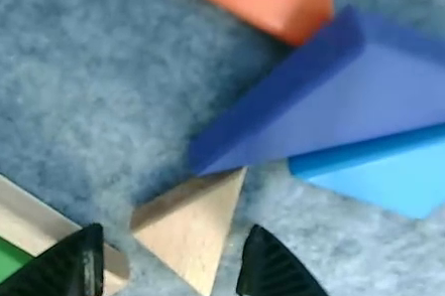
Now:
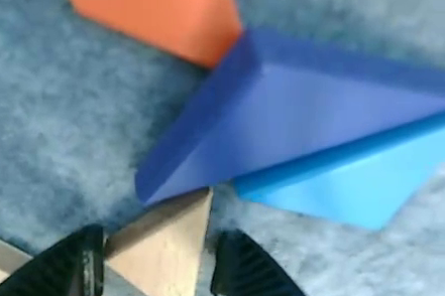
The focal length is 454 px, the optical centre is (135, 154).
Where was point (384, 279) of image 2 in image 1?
[412, 268]
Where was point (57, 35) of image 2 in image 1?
out of view
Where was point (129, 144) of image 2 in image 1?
[188, 115]
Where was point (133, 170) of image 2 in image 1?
[187, 141]
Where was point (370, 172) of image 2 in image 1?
[429, 162]
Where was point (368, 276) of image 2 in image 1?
[397, 264]
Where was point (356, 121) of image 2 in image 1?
[429, 109]
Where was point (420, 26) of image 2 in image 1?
out of view
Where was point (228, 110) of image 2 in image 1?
[316, 87]
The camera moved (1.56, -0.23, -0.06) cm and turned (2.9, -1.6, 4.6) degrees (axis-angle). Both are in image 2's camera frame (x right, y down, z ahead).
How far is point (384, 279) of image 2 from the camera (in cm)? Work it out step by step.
Same point in image 1: (412, 268)
Lens distortion: small
Without the rotation = (412, 268) rotated by (-2.9, 1.6, -4.6) degrees = (443, 271)
Shift in x = 443 − 384 = 59 px
Pixels from centre = 443 − 135 = 308 px
Depth = (focal length × move right − pixels from centre × move ahead) ÷ shift = (454 × 1.56 − 308 × (-0.06)) ÷ 59 = (708.24 − (-18.48)) ÷ 59 = 726.72 ÷ 59 = 12.3 cm
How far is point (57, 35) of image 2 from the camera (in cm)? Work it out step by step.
Same point in image 1: out of view, so can't triangulate
Depth by eye ≈ 8.9 cm
